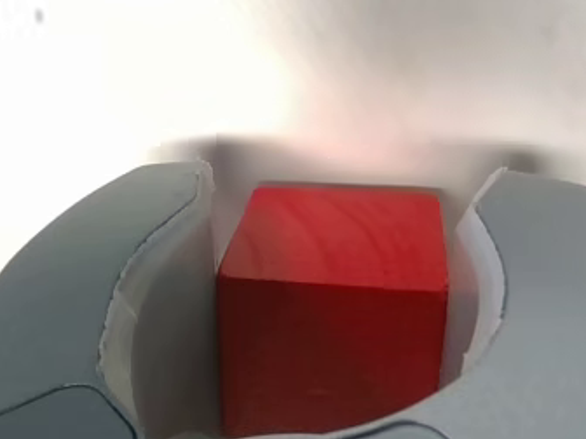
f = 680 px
Which one is less deep in the scene, the point at (578, 255) or the point at (199, 7)?

point at (578, 255)

Find the depth of the point at (288, 72). (in centimetres) Just the number.

14.8

Need depth of the point at (551, 384) from the camera. (in centimetres) Just the number.

6.8

What's the range from the camera to the point at (281, 366) in centimetres? Just the number.

12.6

How much distance separates the camera from the point at (325, 227) in centimetres? Just the number.

13.6

Could you tell me how far apart the point at (281, 366) and the point at (578, 255) really are in centimetres? Just the number.

5.9

For this image, determine the depth of the point at (480, 147). (in centimetres) Just the number.

15.1

